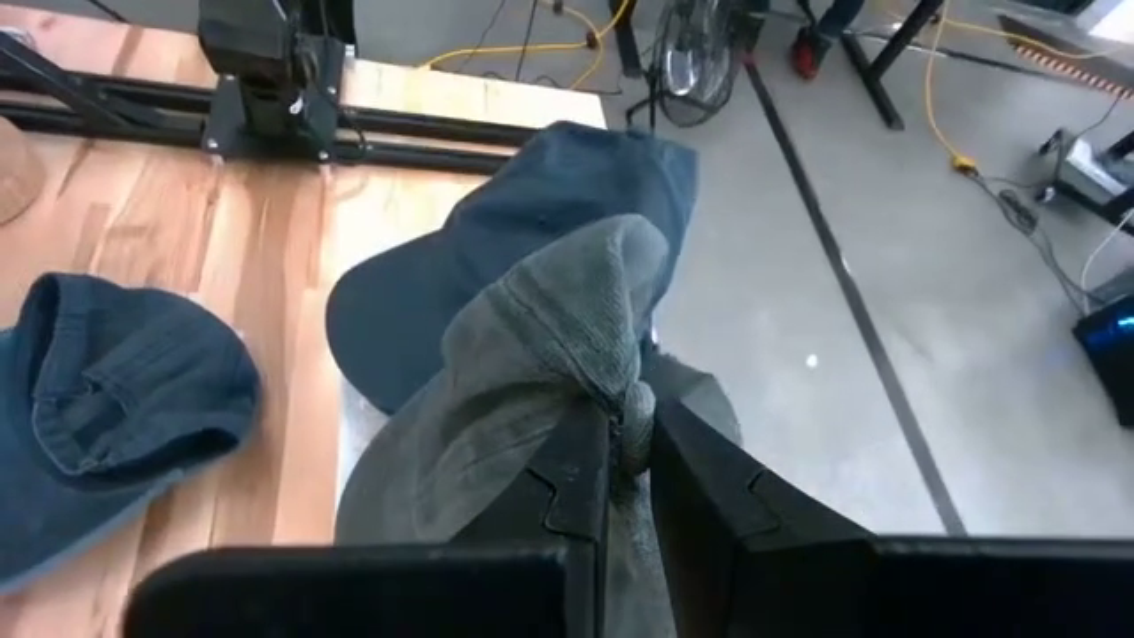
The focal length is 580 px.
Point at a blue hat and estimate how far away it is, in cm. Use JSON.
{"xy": [585, 176], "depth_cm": 30.1}
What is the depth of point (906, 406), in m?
1.855
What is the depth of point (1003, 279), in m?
2.394
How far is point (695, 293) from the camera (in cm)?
186.3
